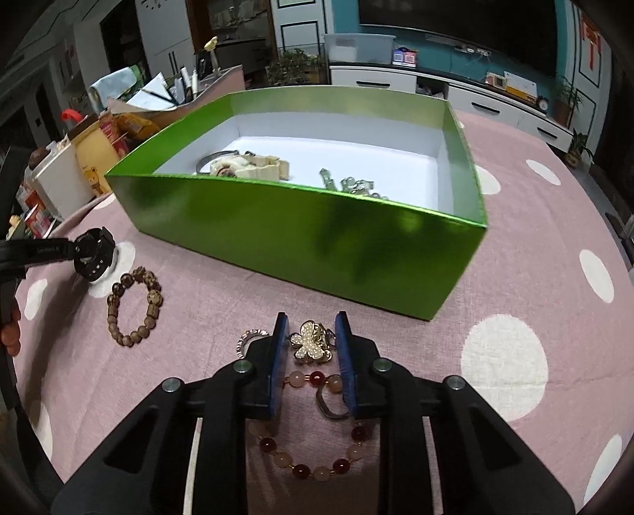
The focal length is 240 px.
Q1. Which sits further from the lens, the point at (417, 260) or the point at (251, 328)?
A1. The point at (251, 328)

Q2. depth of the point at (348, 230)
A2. 3.8in

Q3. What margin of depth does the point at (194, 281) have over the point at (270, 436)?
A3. 2.6in

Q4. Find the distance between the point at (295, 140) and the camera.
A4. 11.2in

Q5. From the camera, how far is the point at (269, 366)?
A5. 3.1in

